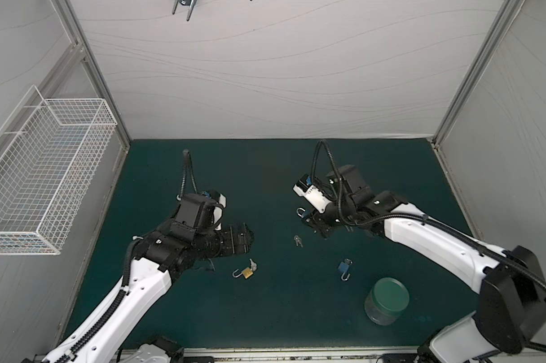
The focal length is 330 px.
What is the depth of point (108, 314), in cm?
44.9
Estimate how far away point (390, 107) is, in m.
1.179
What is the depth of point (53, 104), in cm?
78.2
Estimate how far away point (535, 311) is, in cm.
45.9
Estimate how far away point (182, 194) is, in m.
0.606
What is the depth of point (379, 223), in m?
0.594
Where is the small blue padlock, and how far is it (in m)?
(344, 266), 0.923 m
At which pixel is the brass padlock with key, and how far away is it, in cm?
(247, 273), 90.1 cm
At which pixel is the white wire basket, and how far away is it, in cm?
(27, 190), 69.9 cm
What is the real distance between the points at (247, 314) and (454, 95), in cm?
98.0
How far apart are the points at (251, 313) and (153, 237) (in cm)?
42.6
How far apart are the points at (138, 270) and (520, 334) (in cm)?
54.5
